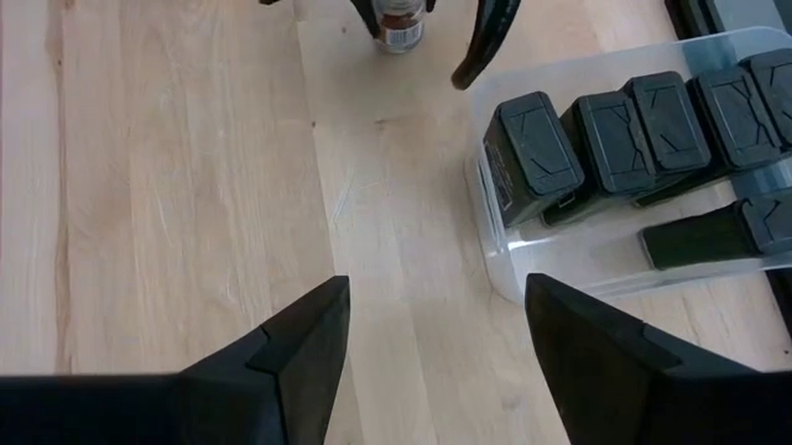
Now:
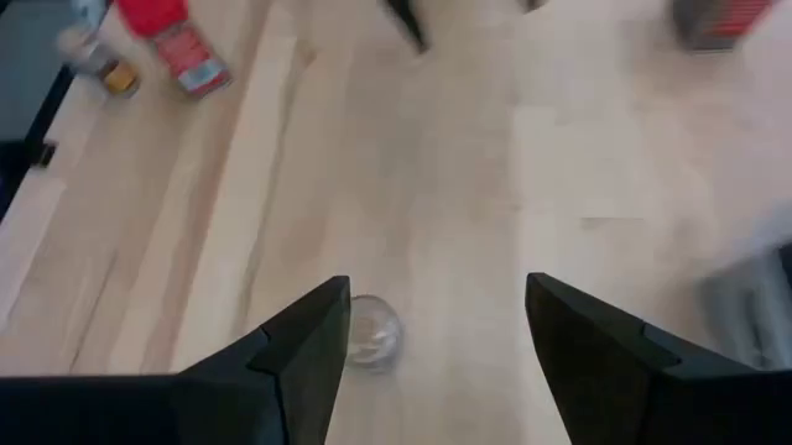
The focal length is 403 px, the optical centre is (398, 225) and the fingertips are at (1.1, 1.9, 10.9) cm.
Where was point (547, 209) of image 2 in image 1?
[340, 117]
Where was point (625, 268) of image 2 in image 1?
[414, 177]
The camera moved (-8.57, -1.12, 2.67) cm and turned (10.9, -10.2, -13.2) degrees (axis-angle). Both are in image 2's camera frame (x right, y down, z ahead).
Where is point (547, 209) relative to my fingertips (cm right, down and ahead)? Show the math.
Match in image 1: (340, 117)
Lens distortion: small
With the camera's turn undone = (340, 117) rotated by (-10.9, 10.2, 13.2) degrees = (429, 194)
Parallax in x = 429 - 547 = -118 px
Pixels from centre = 429 - 398 = 31 px
Depth = (focal length × move right - pixels from centre × move ahead) / parallax = (403 × (-8.57) - 31 × 2.67) / (-118) = (-3453.71 - 82.77) / (-118) = -3536.48 / (-118) = 30.0 cm
Right of the camera = (x - centre x) × depth / focal length = (547 - 398) × 30.0 / 403 = 11.1 cm
Down from the camera = (y - centre y) × depth / focal length = (209 - 225) × 30.0 / 403 = -1.2 cm
Offset = (right, down, depth) - fingertips = (11.1, -1.2, 30.0) - (1.1, 1.9, 10.9) = (10.0, -3.1, 19.1) cm
If I closed now, would that point be between the fingertips? no
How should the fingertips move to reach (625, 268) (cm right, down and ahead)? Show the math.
Match in image 1: (414, 177)
Lens distortion: small
With the camera's turn undone = (414, 177) rotated by (-10.9, 10.2, 13.2) degrees = (488, 267)
Parallax in x = 488 - 625 = -137 px
Pixels from centre = 488 - 398 = 90 px
Depth = (focal length × move right - pixels from centre × move ahead) / parallax = (403 × (-8.57) - 90 × 2.67) / (-137) = (-3453.71 - 240.3) / (-137) = -3694.01 / (-137) = 27.0 cm
Right of the camera ≈ 15.4 cm
Down from the camera ≈ 2.9 cm
Offset = (right, down, depth) - fingertips = (15.4, 2.9, 27.0) - (1.1, 1.9, 10.9) = (14.3, 1.0, 16.1) cm
If I closed now, would that point be between the fingertips? no
